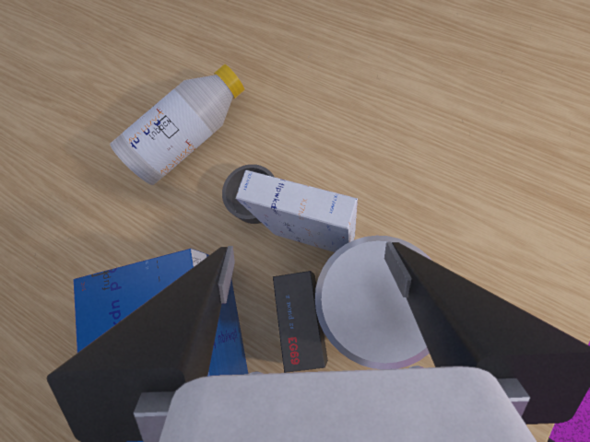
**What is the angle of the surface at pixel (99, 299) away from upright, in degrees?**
90

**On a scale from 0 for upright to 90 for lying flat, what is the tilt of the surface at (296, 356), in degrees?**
90

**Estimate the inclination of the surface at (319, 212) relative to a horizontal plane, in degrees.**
0

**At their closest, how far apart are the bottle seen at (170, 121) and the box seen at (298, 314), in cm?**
15

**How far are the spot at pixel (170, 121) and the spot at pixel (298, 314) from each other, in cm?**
20

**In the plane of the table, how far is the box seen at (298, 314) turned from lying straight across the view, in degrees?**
82

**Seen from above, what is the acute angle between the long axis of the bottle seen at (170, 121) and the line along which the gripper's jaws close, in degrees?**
39

